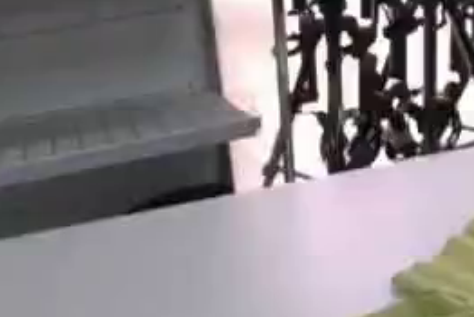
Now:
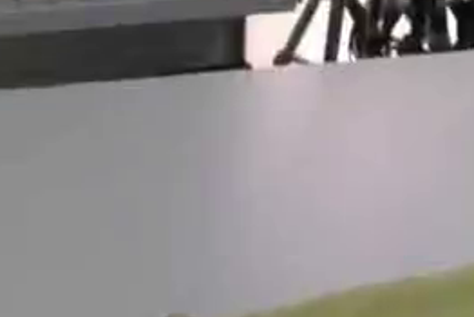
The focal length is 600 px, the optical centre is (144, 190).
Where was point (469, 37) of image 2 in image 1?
[430, 132]
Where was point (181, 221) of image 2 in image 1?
out of view
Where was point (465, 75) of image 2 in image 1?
[340, 191]
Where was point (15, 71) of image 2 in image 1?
[33, 207]
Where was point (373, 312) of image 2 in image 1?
out of view
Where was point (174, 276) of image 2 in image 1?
out of view
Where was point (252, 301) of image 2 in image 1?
out of view
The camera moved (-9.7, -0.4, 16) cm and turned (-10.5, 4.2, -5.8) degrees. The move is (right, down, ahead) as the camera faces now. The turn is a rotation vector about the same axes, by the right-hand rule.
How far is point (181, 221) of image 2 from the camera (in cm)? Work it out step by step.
Same point in image 1: out of view, so can't triangulate
Depth by eye ≈ 31.8 cm
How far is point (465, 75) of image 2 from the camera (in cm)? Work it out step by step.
Same point in image 1: (340, 191)
Lens distortion: small
Corrected for the turn = (340, 191) rotated by (10.5, -4.2, 5.8) degrees = (299, 99)
Shift in x = 299 - 465 = -166 px
Pixels from centre = 299 - 144 = 155 px
Depth = (focal length · move right - pixels from centre · move ahead) / shift = (600 · (-9.7) - 155 · 16) / (-166) = (-5820 - 2480) / (-166) = -8300 / (-166) = 50.0 cm
